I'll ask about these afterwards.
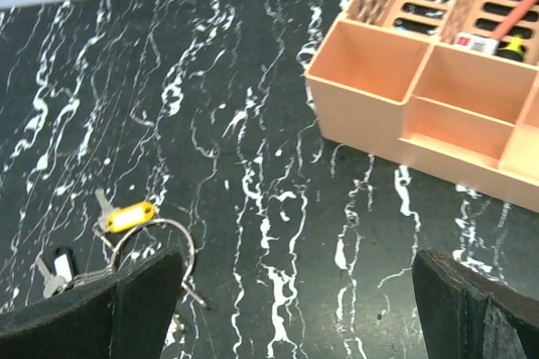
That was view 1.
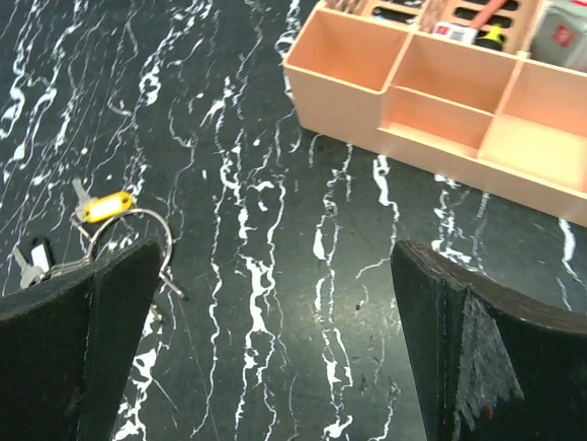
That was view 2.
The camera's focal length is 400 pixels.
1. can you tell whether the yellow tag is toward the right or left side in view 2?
left
